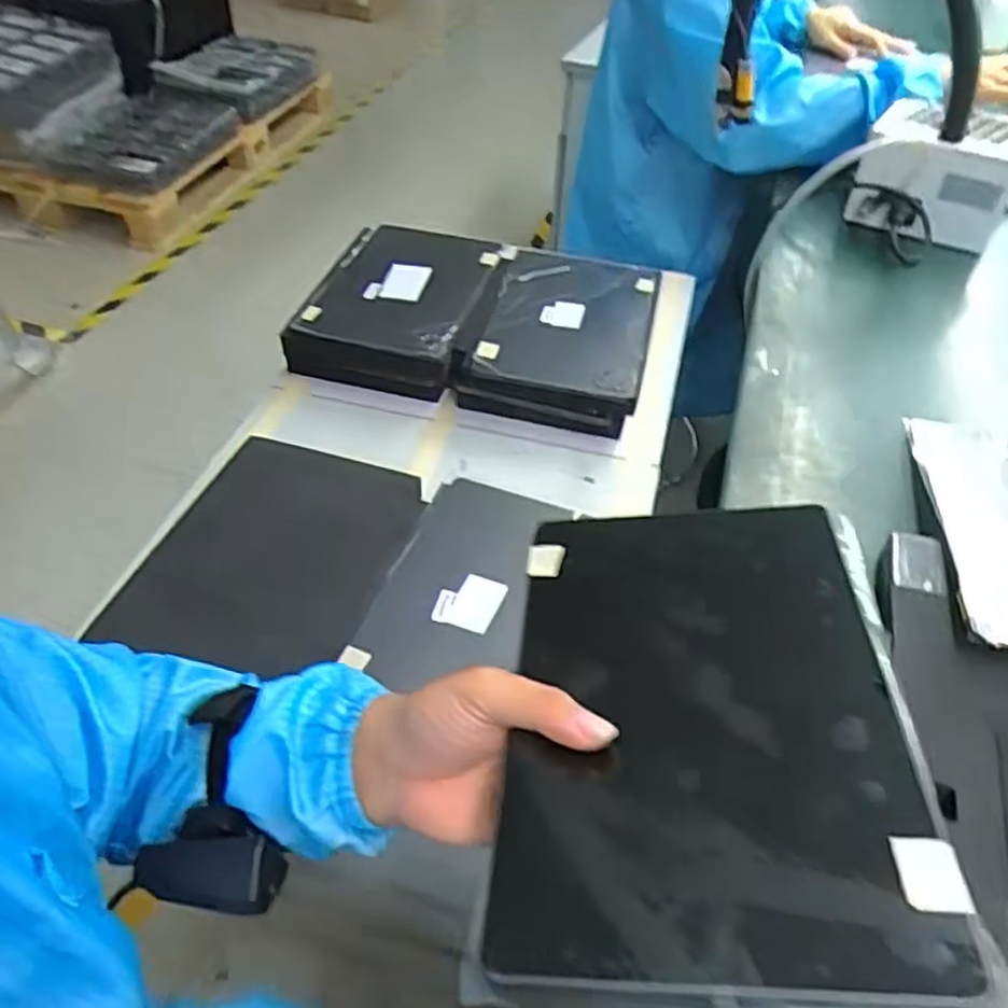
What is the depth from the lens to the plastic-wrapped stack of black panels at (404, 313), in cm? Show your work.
Opposite edges: (282, 330), (450, 365)
Physical size parallel to the image plane ≈ 20.4 cm
Apparent size = √((450 − 282)² + (365 − 330)²) = 172 px
Focal length ≈ 770 px
Distance from the camera = focal length × physical size ÷ apparent size = 770 × 20.4 ÷ 172 = 91.3 cm
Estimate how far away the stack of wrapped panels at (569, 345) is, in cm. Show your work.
Opposite edges: (465, 324), (646, 361)
Physical size parallel to the image plane ≈ 21.3 cm
Apparent size = √((646 − 465)² + (361 − 324)²) = 185 px
Distance from the camera = focal length × physical size ÷ apparent size = 770 × 21.3 ÷ 185 = 88.7 cm
